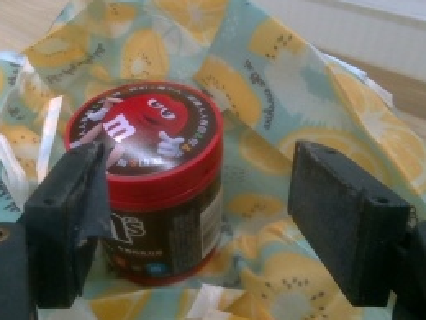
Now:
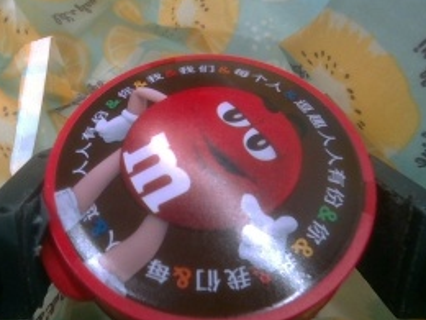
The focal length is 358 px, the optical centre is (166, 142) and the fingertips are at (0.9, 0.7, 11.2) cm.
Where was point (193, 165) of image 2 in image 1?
[136, 124]
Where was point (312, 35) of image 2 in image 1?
[204, 69]
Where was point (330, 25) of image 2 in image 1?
[210, 61]
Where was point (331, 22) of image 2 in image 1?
[210, 60]
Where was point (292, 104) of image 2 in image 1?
[185, 97]
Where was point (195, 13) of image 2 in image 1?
[143, 66]
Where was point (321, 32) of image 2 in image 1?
[207, 66]
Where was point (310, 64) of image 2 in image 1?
[207, 85]
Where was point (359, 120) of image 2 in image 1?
[235, 110]
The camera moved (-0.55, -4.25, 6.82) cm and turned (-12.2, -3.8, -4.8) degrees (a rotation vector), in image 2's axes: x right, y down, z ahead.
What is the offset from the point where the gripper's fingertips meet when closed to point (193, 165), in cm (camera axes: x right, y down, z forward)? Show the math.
Match in image 1: (136, 124)
Lens distortion: small
Without the rotation = (136, 124) rotated by (12.2, 3.8, 4.8) degrees = (164, 44)
Parallax in y = 44 − 165 = -121 px
Pixels from centre = 44 − 142 = -98 px
Depth = (focal length × move down − pixels from centre × move ahead) ÷ parallax = (358 × (-4.25) − (-98) × 6.82) ÷ (-121) = (-1521.5 − (-668.36)) ÷ (-121) = -853.14 ÷ (-121) = 7.1 cm
Right of the camera = (x − centre x) × depth ÷ focal length = (193 − 166) × 7.1 ÷ 358 = 0.5 cm
Down from the camera = (y − centre y) × depth ÷ focal length = (165 − 142) × 7.1 ÷ 358 = 0.5 cm
Offset = (right, down, depth) − fingertips = (0.5, 0.5, 7.1) − (0.9, 0.7, 11.2) = (-0.4, -0.2, -4.1) cm
Would the fingertips close on that exact spot? maybe
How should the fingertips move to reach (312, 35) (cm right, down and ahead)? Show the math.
Match in image 1: (204, 69)
Lens distortion: small
Without the rotation = (204, 69) rotated by (12.2, 3.8, 4.8) degrees = (242, -12)
Parallax in x = 242 − 312 = -70 px
Pixels from centre = 242 − 166 = 76 px
Depth = (focal length × move right − pixels from centre × move ahead) ÷ parallax = (358 × (-0.55) − 76 × 6.82) ÷ (-70) = (-196.9 − 518.32) ÷ (-70) = -715.22 ÷ (-70) = 10.2 cm
Right of the camera = (x − centre x) × depth ÷ focal length = (312 − 166) × 10.2 ÷ 358 = 4.2 cm
Down from the camera = (y − centre y) × depth ÷ focal length = (35 − 142) × 10.2 ÷ 358 = -3.0 cm
Offset = (right, down, depth) − fingertips = (4.2, -3.0, 10.2) − (0.9, 0.7, 11.2) = (3.3, -3.7, -1.0) cm
Would the fingertips close on that exact spot? no
